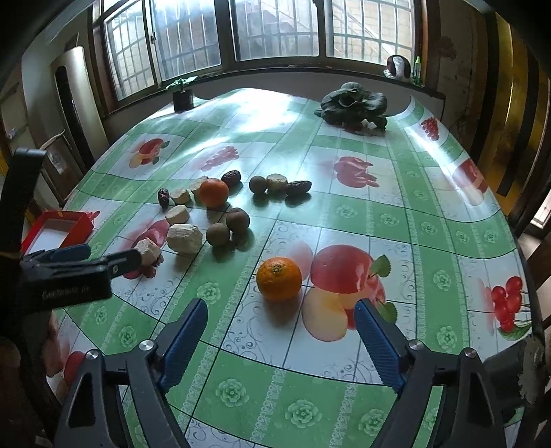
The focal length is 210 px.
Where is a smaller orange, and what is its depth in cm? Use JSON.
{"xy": [278, 276], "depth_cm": 14.6}
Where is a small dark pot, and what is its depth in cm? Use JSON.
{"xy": [182, 100], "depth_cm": 43.7}
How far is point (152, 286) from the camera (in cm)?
17.5
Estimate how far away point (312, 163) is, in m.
0.29
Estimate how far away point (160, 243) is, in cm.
21.1
